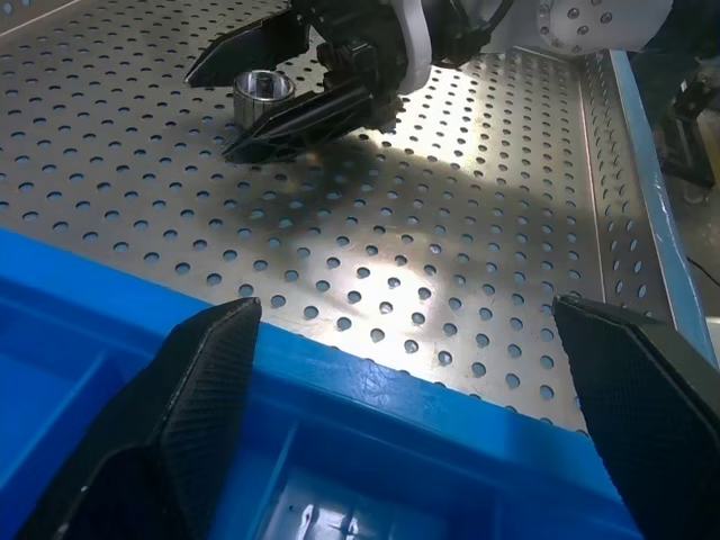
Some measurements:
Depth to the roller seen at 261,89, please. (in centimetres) Around 25.9 centimetres
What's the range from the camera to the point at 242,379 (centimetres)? Around 8.8 centimetres
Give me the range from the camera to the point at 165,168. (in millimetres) Around 234 millimetres
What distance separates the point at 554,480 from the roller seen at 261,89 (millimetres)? Around 247 millimetres
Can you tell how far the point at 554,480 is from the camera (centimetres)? Around 9.9 centimetres
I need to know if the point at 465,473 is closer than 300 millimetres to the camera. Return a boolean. True
